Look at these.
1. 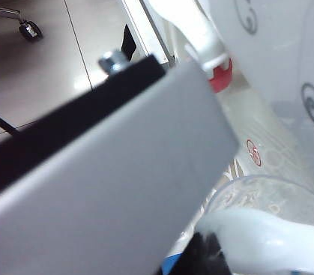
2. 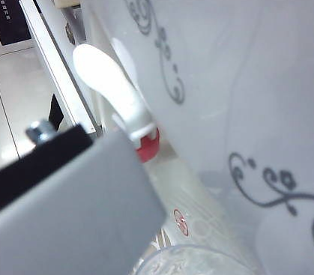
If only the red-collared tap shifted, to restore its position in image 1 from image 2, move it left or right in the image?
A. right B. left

A

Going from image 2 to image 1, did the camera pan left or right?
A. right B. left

B

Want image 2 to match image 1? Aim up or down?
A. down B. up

A

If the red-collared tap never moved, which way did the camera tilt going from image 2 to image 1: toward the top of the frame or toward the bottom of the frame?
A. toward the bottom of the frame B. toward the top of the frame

A

